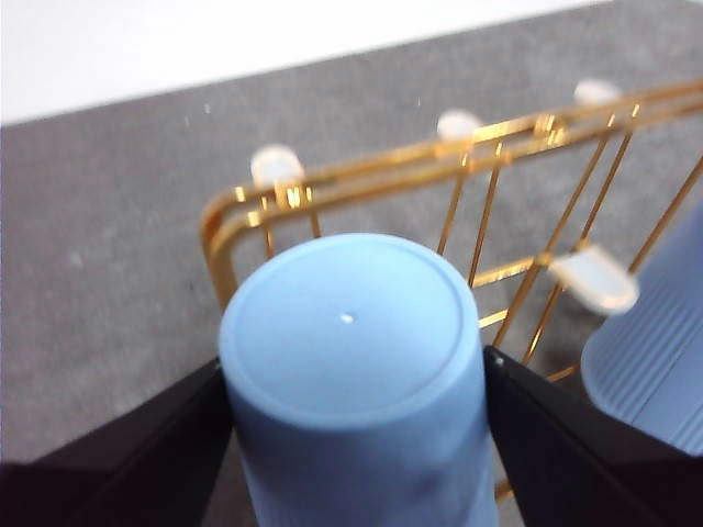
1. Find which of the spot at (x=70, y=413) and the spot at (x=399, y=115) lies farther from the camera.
That would be the spot at (x=399, y=115).
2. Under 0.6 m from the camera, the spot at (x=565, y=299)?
Yes
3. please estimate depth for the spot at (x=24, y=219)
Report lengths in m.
About 0.390 m from the camera.
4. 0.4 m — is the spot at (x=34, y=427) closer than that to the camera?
Yes
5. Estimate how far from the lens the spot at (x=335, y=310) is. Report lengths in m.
Approximately 0.103 m.
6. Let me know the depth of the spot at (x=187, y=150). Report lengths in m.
Close to 0.457 m.
